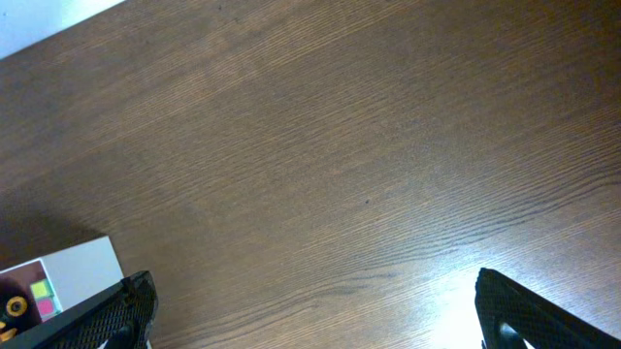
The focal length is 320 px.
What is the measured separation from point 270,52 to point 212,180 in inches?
6.44

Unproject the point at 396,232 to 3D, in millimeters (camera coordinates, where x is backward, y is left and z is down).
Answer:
(-358, -101, 67)

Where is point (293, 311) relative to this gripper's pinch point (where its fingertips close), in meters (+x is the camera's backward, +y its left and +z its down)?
(-0.271, 0.016, 0.127)

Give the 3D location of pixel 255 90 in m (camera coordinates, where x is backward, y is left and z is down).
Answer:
(-0.366, 0.060, -0.096)

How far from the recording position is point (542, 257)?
13.77 inches

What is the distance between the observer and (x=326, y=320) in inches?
14.33

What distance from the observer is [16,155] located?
383 mm

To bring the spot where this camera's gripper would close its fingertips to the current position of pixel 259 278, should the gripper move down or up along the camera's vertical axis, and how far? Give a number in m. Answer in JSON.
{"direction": "down", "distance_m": 0.089}

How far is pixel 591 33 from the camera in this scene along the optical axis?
1.131ft

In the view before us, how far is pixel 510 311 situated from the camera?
0.078 metres

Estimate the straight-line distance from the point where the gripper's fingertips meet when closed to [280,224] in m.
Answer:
0.274

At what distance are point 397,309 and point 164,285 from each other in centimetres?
27.5

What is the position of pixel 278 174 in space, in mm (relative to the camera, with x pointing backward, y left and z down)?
(-365, 33, 2)

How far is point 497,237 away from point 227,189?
313mm

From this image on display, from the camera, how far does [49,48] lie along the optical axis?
0.379 meters

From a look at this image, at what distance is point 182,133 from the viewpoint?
371 millimetres

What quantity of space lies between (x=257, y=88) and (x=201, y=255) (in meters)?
0.207

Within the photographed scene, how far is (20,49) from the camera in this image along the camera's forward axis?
38.0cm

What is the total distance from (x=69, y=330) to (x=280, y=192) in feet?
0.996

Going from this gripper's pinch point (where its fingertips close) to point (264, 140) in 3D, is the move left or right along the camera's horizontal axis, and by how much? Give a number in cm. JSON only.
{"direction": "left", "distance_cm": 5.0}

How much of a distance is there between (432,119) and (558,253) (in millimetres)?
205

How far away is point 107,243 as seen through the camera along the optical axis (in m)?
0.371
